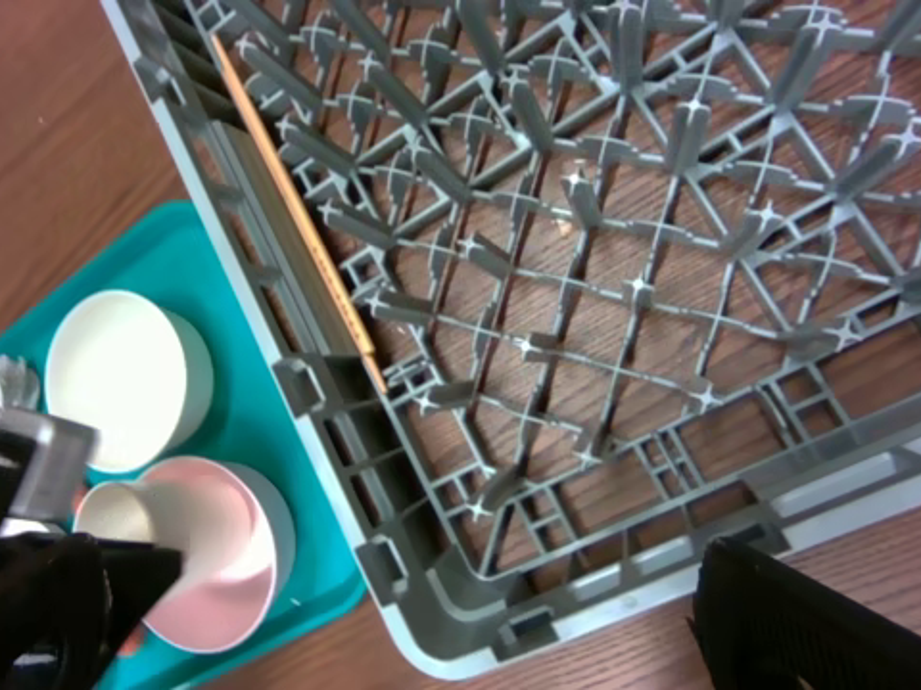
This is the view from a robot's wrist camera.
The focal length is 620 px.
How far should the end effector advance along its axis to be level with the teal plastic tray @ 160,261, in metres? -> 0.365 metres
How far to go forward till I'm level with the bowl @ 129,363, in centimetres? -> 30.0 centimetres
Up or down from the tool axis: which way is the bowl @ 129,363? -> down
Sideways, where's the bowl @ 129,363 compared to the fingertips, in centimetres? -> 18.3 centimetres left
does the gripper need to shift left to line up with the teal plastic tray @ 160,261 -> yep
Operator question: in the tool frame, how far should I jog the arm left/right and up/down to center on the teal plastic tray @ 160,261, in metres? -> 0.177 metres left, 0.064 metres down
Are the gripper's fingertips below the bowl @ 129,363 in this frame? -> yep
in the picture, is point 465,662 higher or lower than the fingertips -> lower
